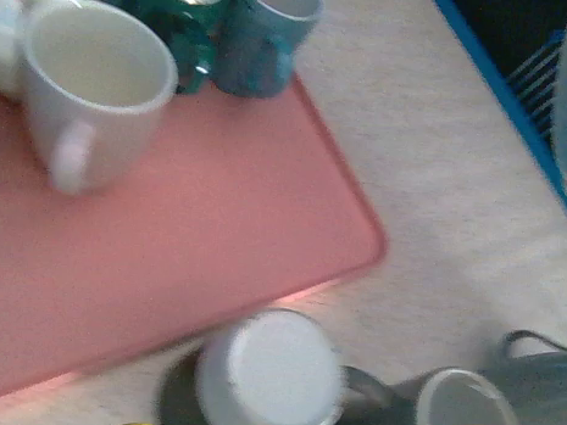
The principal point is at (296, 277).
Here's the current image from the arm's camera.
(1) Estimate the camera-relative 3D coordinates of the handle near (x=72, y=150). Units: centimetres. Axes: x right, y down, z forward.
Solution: (-11.8, -6.7, 24.8)
